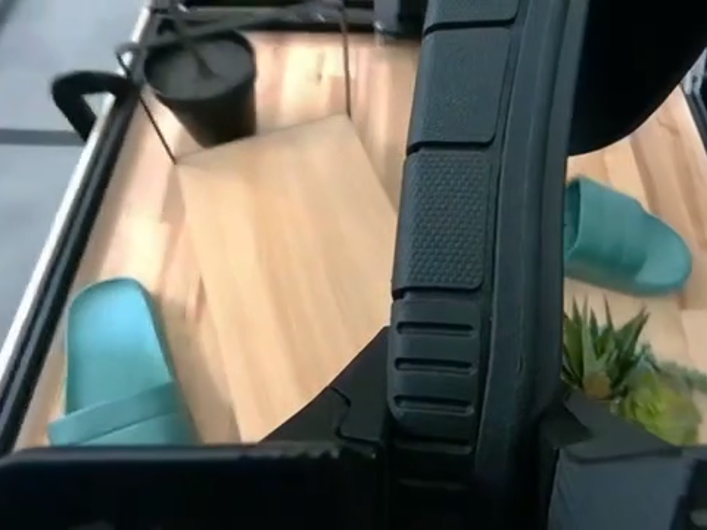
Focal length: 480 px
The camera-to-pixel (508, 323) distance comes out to 0.068 m.
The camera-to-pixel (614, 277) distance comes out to 0.461 m.
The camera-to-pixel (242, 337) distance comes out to 0.435 m.
